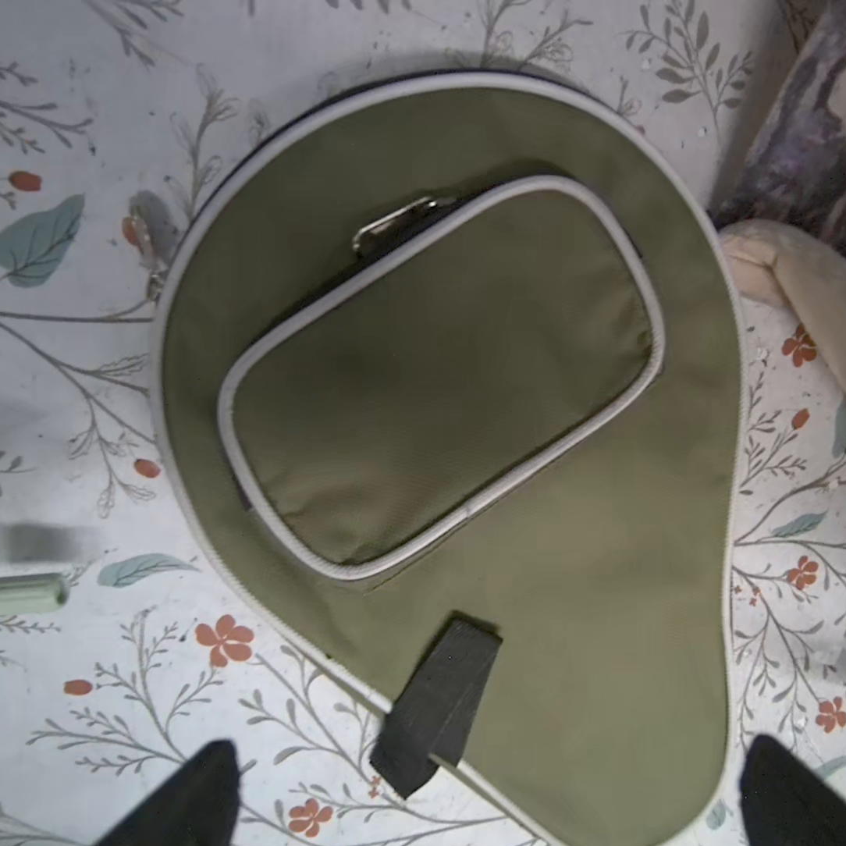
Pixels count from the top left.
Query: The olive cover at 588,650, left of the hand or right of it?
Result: right
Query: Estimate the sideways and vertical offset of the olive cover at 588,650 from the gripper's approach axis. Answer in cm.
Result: 4.0 to the right, 6.6 down
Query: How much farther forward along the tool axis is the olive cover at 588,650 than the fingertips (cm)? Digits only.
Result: 9.2
